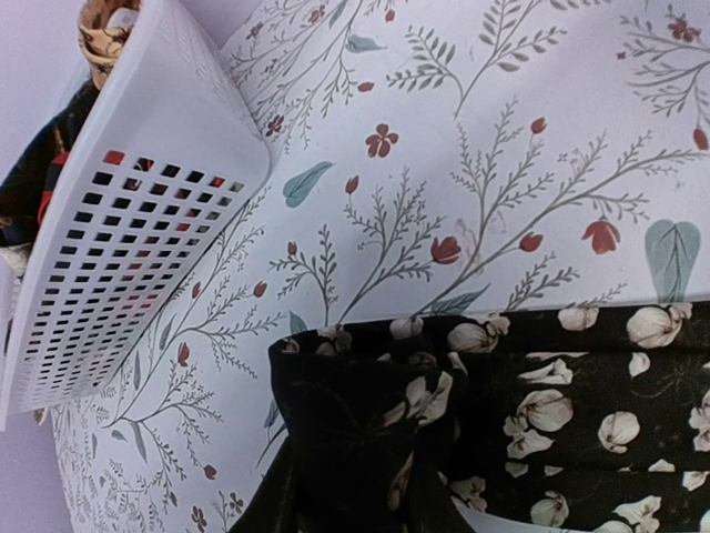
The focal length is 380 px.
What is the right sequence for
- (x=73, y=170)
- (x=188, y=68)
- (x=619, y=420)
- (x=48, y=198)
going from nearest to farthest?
1. (x=619, y=420)
2. (x=73, y=170)
3. (x=188, y=68)
4. (x=48, y=198)

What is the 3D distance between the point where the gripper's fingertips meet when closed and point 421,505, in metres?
0.036

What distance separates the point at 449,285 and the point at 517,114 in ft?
0.230

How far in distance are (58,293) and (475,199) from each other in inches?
7.67

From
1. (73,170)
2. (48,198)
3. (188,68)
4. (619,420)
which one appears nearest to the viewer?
(619,420)

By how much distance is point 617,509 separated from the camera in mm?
73

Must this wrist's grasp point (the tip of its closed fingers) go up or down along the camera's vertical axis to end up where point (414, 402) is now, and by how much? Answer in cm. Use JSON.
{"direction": "up", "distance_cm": 2.3}

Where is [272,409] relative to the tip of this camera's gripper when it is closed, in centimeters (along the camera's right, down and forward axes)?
(-3.7, 1.7, 7.1)

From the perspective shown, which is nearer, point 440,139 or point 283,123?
point 440,139

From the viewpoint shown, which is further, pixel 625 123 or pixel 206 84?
pixel 206 84

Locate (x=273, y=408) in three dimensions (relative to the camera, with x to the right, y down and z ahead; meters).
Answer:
(-0.036, 0.068, 0.164)

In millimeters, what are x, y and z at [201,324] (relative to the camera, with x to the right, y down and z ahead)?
(-89, 38, 211)

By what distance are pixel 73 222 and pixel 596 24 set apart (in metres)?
0.228

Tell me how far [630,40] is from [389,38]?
119mm

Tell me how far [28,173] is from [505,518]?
0.342 meters

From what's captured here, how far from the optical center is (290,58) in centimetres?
22.2

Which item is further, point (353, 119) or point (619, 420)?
point (353, 119)

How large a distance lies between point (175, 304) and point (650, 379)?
25.4cm

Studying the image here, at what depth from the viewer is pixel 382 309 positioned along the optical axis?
14.3 centimetres

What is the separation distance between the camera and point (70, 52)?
0.813 feet

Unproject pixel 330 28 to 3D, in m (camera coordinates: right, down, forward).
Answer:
(-0.014, -0.146, 0.207)

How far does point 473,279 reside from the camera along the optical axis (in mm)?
125

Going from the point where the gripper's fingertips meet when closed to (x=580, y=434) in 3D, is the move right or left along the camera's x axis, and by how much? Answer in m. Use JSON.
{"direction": "right", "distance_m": 0.065}

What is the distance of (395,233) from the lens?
5.81 inches

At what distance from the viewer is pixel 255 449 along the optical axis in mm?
166

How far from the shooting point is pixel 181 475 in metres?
0.198

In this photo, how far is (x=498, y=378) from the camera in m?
0.106
